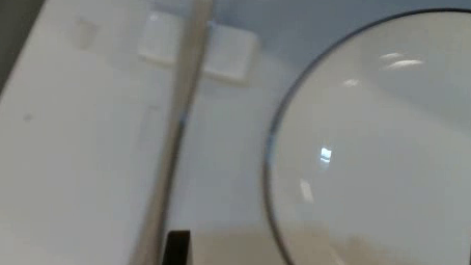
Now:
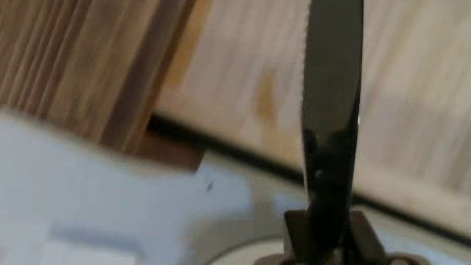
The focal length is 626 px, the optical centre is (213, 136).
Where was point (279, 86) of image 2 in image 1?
out of view
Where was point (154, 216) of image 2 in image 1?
out of view
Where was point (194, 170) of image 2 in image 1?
out of view
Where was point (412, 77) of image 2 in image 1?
out of view
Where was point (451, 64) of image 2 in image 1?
out of view
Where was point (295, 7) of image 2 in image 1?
out of view
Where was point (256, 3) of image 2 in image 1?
out of view
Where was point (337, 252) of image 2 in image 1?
out of view
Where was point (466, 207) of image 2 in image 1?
out of view
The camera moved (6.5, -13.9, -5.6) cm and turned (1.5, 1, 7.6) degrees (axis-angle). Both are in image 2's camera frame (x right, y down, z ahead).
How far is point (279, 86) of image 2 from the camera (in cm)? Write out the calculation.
In image 1: out of view, so can't triangulate
Depth ≈ 43.2 cm
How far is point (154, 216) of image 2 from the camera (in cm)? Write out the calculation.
In image 1: out of view, so can't triangulate
Depth ≈ 45.4 cm
